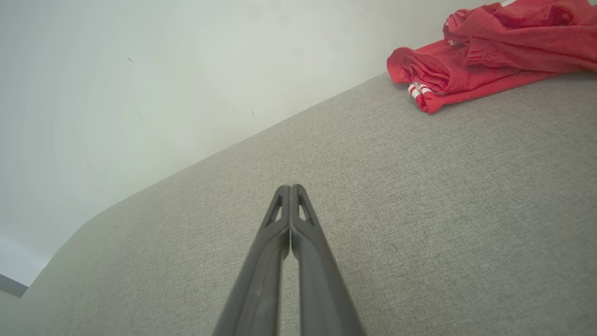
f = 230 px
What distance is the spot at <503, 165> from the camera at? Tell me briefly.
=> Its depth is about 17.8 centimetres.
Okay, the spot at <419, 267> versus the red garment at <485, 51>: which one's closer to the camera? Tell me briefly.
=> The spot at <419, 267>, I think.
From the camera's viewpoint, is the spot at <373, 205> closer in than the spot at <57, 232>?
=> yes
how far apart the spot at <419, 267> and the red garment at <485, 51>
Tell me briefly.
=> I'd say 23.7 centimetres.
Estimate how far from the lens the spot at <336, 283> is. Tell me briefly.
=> Maybe 6.2 centimetres.
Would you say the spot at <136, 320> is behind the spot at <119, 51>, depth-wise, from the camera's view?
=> no
